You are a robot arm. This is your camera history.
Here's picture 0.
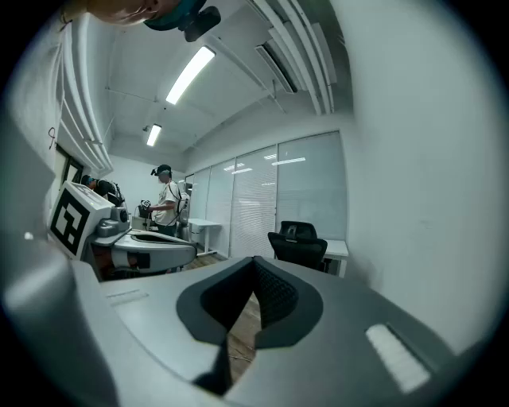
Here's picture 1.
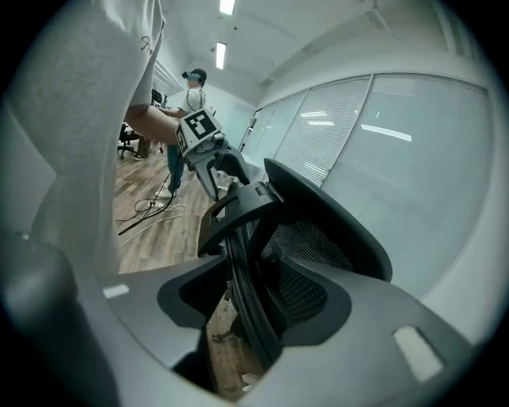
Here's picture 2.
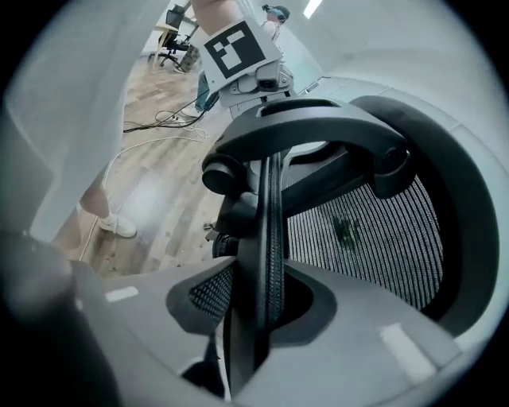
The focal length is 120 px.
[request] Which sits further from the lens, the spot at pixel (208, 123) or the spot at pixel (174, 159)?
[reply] The spot at pixel (208, 123)
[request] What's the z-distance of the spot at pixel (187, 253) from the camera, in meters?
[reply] 0.82 meters
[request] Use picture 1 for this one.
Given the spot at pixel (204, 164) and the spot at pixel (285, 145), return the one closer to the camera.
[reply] The spot at pixel (204, 164)
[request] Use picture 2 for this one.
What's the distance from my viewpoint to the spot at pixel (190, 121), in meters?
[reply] 1.27 meters
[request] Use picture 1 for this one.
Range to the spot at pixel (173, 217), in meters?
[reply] 1.30 meters
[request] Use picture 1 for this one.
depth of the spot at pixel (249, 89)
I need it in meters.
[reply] 3.53 meters
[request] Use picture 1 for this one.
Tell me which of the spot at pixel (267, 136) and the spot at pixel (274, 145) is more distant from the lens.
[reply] The spot at pixel (267, 136)
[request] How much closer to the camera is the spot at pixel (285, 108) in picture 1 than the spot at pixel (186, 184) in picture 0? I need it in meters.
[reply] 2.53 meters
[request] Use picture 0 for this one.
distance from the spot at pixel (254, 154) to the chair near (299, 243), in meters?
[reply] 2.14 meters
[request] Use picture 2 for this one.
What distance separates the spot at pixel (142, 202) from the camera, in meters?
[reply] 0.70 meters
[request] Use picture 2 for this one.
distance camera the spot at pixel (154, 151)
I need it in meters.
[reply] 0.86 meters
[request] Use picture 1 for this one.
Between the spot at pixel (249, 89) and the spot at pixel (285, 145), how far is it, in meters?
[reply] 3.80 meters
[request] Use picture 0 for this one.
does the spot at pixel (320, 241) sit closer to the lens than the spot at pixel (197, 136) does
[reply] Yes
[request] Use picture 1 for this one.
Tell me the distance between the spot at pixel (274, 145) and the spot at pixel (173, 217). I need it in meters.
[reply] 1.98 meters
